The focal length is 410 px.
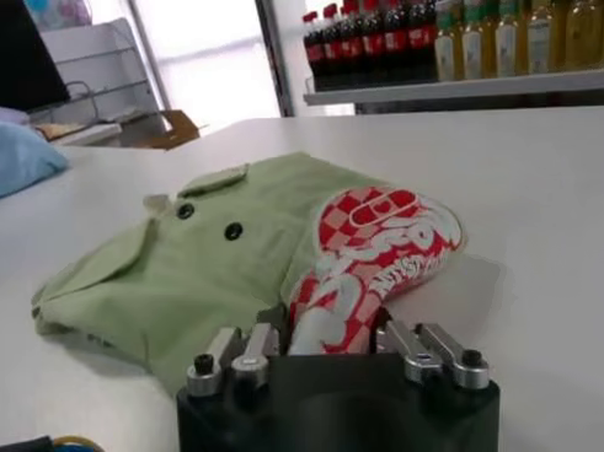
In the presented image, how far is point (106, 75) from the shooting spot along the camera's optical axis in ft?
9.79

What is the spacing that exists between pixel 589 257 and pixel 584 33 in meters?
0.85

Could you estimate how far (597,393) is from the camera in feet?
0.56

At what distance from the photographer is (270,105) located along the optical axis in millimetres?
2422

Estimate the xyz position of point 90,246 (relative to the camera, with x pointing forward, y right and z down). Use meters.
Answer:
(0.449, -0.230, 0.022)

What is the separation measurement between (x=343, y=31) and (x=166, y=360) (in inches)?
46.07

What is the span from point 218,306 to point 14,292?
25.6 cm

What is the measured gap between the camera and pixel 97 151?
2.958 ft

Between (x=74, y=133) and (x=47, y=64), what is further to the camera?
(x=47, y=64)

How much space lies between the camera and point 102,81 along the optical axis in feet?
9.77

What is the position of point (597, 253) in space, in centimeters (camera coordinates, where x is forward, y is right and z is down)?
(24.4, 18.2, 1.7)

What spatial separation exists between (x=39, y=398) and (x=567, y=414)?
28.1 cm

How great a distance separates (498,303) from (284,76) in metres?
2.17

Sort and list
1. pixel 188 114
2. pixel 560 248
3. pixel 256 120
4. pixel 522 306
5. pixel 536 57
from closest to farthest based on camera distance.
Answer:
pixel 522 306 → pixel 560 248 → pixel 256 120 → pixel 536 57 → pixel 188 114

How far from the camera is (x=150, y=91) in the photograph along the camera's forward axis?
310.3cm

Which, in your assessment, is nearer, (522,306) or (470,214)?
(522,306)

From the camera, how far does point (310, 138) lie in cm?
60.6

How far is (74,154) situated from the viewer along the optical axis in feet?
3.08

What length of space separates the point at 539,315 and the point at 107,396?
244mm

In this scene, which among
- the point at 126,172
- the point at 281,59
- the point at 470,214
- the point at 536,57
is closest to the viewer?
the point at 470,214

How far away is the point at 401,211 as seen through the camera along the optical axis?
251 millimetres

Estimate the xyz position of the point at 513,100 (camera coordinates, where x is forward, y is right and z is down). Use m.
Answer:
(1.097, 0.579, -0.345)

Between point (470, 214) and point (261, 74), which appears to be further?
point (261, 74)
